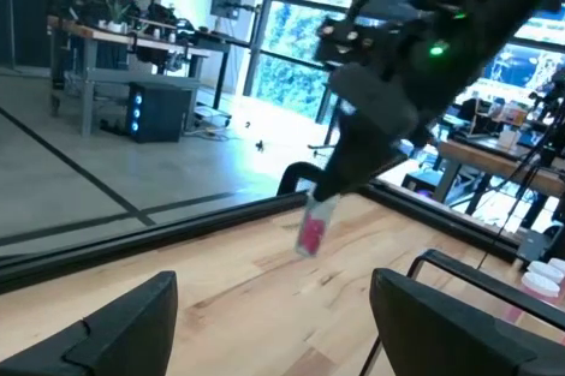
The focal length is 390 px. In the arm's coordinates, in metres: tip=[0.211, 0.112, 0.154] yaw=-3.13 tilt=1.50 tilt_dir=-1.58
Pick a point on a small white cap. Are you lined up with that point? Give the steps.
Small white cap: pixel (535, 281)
Going straight down, the gripper lands: below the picture
Offset right in the picture ≈ 0.300 m
Offset up in the picture ≈ 0.217 m
Picture right, in the arm's axes = (cos(yaw), sin(yaw)) = (cos(-3.13), sin(-3.13)) = (-1.000, -0.012)
Picture up, in the arm's axes = (-sin(yaw), cos(yaw)) = (0.012, -1.000)
Move = offset right * picture right + offset up * picture up = 0.300 * (-1.000, -0.012) + 0.217 * (0.012, -1.000) = (-0.297, -0.221) m
New position = tip + move = (0.211, 0.112) + (-0.297, -0.221) = (-0.086, -0.109) m
Length of the move = sqrt((-0.297)^2 + (-0.221)^2) = 0.370 m
Lined up (within 0.02 m)? 0.370 >= 0.02, so no
